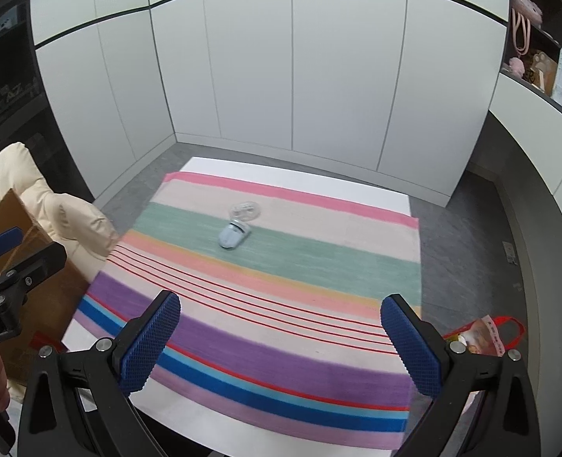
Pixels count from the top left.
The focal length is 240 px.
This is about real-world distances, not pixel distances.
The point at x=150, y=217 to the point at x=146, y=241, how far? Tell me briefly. They're about 2.6 in apart.
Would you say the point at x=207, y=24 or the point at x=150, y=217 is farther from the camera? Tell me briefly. The point at x=207, y=24 sits farther back.
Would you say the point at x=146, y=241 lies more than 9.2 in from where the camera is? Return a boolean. True
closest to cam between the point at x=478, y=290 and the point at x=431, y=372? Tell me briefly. The point at x=431, y=372 is closer.
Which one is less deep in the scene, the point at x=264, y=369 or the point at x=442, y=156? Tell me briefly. Pretty sure it's the point at x=264, y=369.
